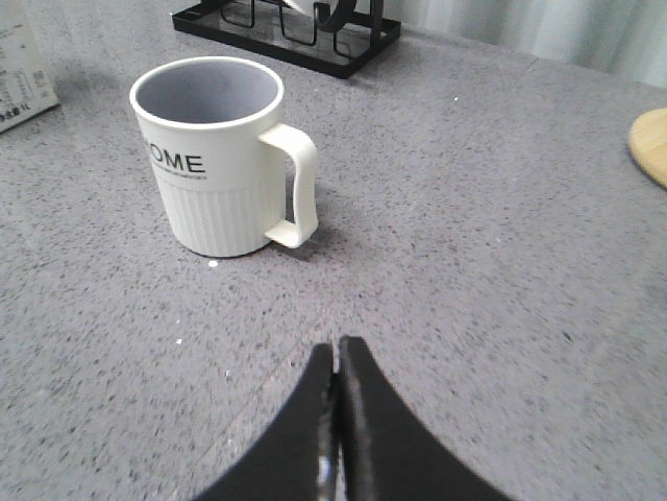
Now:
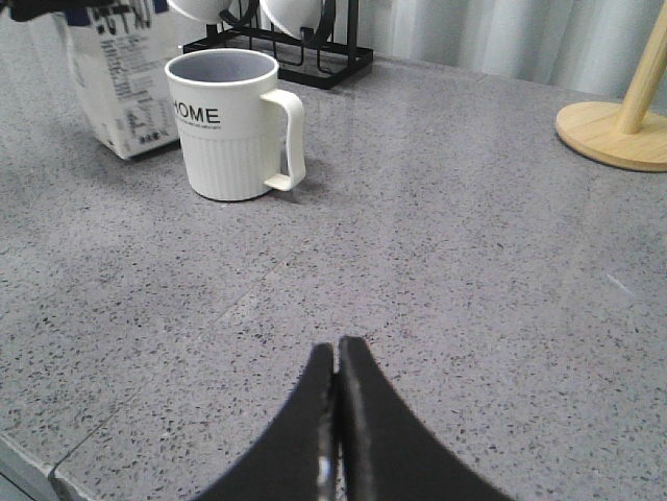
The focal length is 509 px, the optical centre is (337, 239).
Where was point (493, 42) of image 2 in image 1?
[547, 17]
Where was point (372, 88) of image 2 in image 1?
[399, 77]
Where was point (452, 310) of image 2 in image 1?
[511, 453]
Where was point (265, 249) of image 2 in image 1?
[264, 339]
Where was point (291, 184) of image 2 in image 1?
[298, 241]
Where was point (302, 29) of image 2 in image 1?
[316, 5]
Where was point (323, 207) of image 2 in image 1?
[339, 267]
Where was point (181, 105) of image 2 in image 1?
[154, 148]
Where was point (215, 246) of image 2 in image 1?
[200, 333]
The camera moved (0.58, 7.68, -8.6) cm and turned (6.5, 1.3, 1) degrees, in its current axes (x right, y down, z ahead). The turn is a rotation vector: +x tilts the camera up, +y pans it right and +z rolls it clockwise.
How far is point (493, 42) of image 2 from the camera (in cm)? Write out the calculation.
Match in image 1: (547, 17)
Lens distortion: small
Without the rotation = (547, 17) rotated by (-6.5, -1.3, -1) degrees = (522, 81)
Shift in y = 81 - 42 = 39 px
Pixels from centre = 81 - 239 = -158 px
Depth = (focal length * move down - pixels from centre * move ahead) / shift = (509 * 7.68 - (-158) * (-8.6)) / 39 = (3909.12 - 1358.8) / 39 = 2550.32 / 39 = 65.4 cm
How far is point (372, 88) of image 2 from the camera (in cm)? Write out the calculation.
Match in image 1: (399, 77)
Lens distortion: small
Without the rotation = (399, 77) rotated by (-6.5, -1.3, -1) degrees = (383, 138)
Shift in y = 138 - 88 = 50 px
Pixels from centre = 138 - 239 = -101 px
Depth = (focal length * move down - pixels from centre * move ahead) / shift = (509 * 7.68 - (-101) * (-8.6)) / 50 = (3909.12 - 868.6) / 50 = 3040.52 / 50 = 60.8 cm
